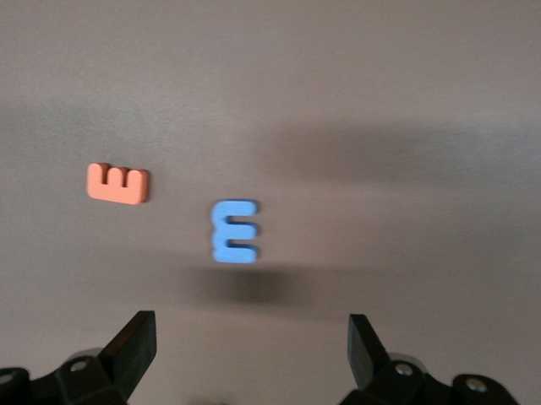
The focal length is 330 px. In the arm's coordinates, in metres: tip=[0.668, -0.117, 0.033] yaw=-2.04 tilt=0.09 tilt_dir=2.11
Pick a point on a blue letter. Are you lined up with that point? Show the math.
Blue letter: pixel (228, 231)
Going straight down, the gripper lands at: (259, 296)
Error right in the picture: about -0.016 m
Error up in the picture: about 0.043 m
Picture right, in the arm's axes = (cos(yaw), sin(yaw)) = (cos(-2.04), sin(-2.04)) = (-0.452, -0.892)
Picture up, in the arm's axes = (-sin(yaw), cos(yaw)) = (0.892, -0.452)
Move = error right * picture right + error up * picture up = -0.016 * (-0.452, -0.892) + 0.043 * (0.892, -0.452) = (0.046, -0.005) m
Target = tip + move = (0.668, -0.117) + (0.046, -0.005) = (0.714, -0.122) m
Length of the move = sqrt(0.046^2 + (-0.005)^2) = 0.046 m
Lined up (within 0.02 m)? 0.046 >= 0.02, so no
